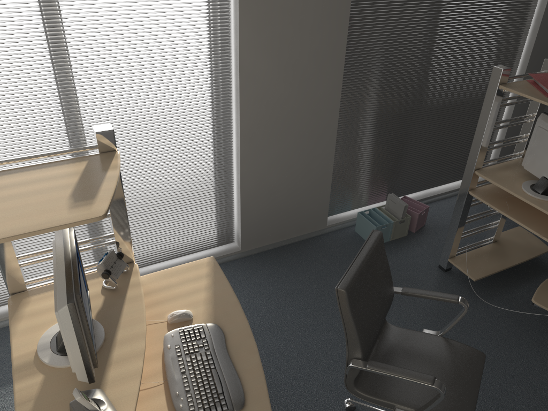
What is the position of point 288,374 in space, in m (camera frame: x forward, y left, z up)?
(2.81, -0.09, -1.00)

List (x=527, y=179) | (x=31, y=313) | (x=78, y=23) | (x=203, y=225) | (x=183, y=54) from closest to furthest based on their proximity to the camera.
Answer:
1. (x=31, y=313)
2. (x=78, y=23)
3. (x=183, y=54)
4. (x=527, y=179)
5. (x=203, y=225)

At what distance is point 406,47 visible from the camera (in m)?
3.58

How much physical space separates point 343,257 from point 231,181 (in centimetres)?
109

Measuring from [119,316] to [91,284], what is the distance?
0.84ft

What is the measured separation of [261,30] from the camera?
2.91 meters

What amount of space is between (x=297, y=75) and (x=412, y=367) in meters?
1.95

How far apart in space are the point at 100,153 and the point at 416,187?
10.7 ft

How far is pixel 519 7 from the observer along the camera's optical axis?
3.93m

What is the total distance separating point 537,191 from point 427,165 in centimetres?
150

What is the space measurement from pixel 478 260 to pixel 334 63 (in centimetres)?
181

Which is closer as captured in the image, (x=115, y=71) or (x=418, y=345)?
(x=418, y=345)

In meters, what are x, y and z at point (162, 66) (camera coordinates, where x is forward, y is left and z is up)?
(2.80, 0.65, 0.82)

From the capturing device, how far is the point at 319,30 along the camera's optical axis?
309cm

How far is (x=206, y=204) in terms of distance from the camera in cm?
343

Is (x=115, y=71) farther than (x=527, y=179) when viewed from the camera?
No

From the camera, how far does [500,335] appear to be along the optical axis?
3122 mm

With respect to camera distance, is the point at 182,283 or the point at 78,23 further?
the point at 78,23

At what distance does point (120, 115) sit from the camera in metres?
2.82

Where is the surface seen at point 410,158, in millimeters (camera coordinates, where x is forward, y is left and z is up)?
(4220, -1211, 421)

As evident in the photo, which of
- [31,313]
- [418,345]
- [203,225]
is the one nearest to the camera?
[31,313]

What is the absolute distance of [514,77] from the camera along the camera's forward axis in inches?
116

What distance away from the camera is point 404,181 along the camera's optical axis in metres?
4.33
